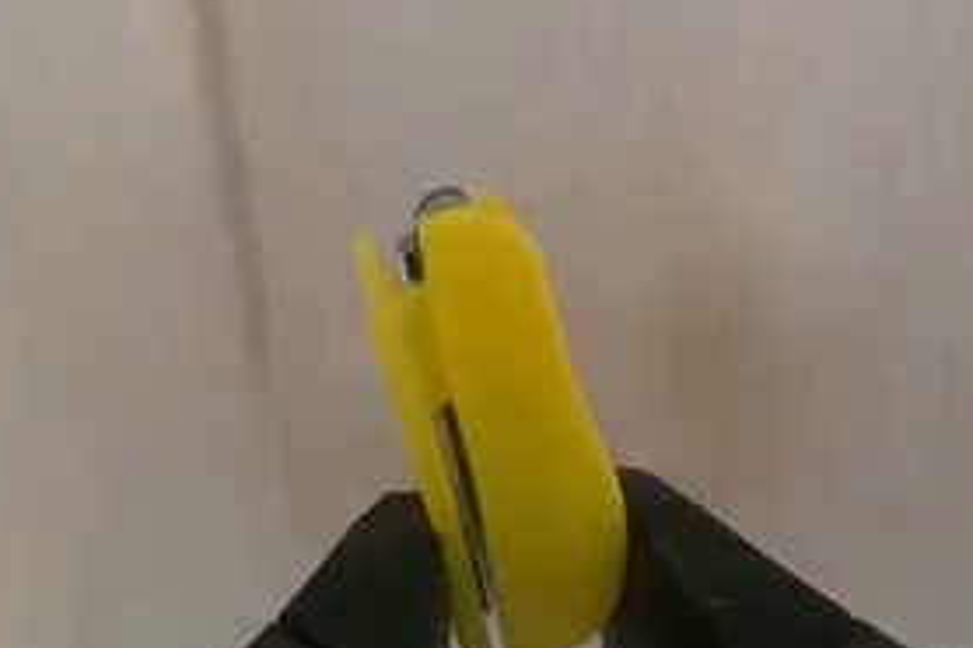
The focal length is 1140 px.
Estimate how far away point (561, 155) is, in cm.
13.0
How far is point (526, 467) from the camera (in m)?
0.092
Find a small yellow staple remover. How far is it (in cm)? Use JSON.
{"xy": [488, 425], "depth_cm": 9.1}
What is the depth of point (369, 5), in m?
0.132
